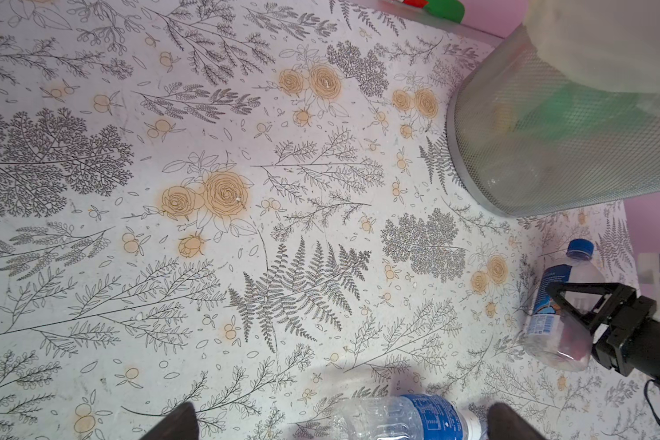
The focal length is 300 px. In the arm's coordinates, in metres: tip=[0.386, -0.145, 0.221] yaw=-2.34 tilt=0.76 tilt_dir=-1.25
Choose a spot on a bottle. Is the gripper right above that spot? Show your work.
Bottle: at (394, 436)
Where the gripper would land: (260, 343)
Offset right in the image ≈ 0.111 m
Offset up in the image ≈ -0.075 m
Image right, in the arm's axes = (cos(yaw), sin(yaw)) = (cos(-2.34), sin(-2.34)) = (-0.696, -0.718)
Image up, in the arm's axes = (-sin(yaw), cos(yaw)) = (0.718, -0.696)
Move = offset right × image right + offset up × image up = 0.111 × (-0.696, -0.718) + (-0.075) × (0.718, -0.696) = (-0.131, -0.027) m
Target = tip + move = (0.386, -0.145) + (-0.131, -0.027) = (0.255, -0.172) m
Length of the move = √((-0.131)² + (-0.027)²) = 0.134 m
Lined up (within 0.02 m)? 0.134 ≥ 0.02, so no
